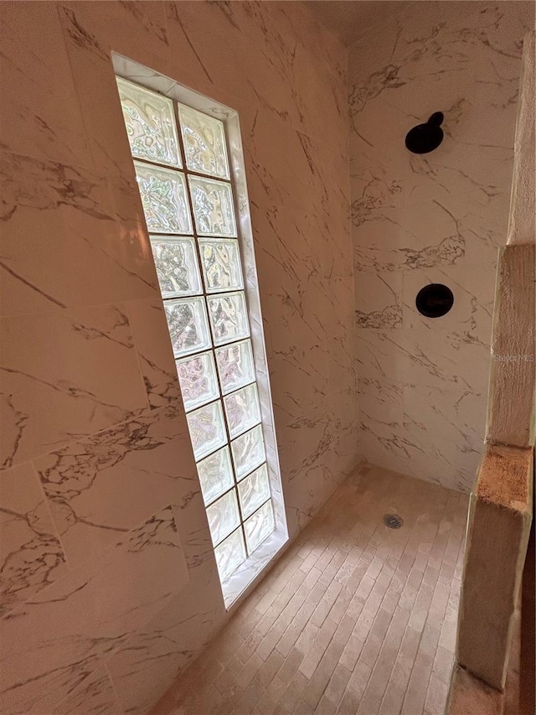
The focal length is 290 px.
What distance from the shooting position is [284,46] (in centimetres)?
124

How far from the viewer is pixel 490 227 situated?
4.75ft

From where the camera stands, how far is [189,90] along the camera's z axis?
37.4 inches

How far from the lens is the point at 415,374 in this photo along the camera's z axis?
185 centimetres

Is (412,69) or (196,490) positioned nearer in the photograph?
(196,490)

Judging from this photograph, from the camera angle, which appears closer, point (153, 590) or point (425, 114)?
point (153, 590)

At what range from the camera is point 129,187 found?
826mm

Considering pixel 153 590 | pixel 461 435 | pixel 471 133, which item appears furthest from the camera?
pixel 461 435

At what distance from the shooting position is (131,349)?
865 millimetres

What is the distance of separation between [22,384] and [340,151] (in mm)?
1879

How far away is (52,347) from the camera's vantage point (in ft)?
2.36

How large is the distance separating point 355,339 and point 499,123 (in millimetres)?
1263

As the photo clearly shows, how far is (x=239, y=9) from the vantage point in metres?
1.05

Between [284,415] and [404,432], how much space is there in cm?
105

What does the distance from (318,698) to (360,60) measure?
2927 millimetres

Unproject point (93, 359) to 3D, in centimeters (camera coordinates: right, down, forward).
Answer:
(-48, 0, 79)

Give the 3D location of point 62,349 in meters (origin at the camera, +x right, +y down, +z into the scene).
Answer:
(-0.53, -0.02, 0.74)

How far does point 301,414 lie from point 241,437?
371 millimetres

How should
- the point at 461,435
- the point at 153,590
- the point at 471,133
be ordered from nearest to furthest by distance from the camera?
the point at 153,590
the point at 471,133
the point at 461,435

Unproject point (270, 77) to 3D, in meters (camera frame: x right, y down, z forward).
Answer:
(0.01, -1.17, 1.20)

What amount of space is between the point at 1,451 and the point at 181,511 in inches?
23.3

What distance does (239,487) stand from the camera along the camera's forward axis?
1.38 m
